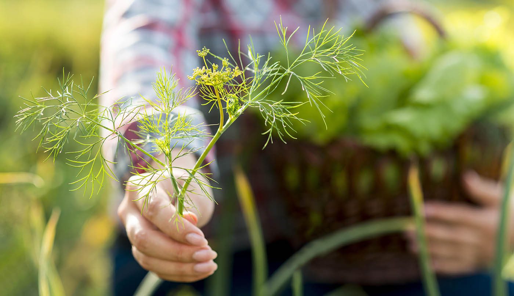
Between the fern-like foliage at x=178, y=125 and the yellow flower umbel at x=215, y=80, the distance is 0.097 m.
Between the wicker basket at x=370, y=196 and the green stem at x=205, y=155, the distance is 0.599 m.
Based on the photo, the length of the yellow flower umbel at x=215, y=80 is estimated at 0.067 m.
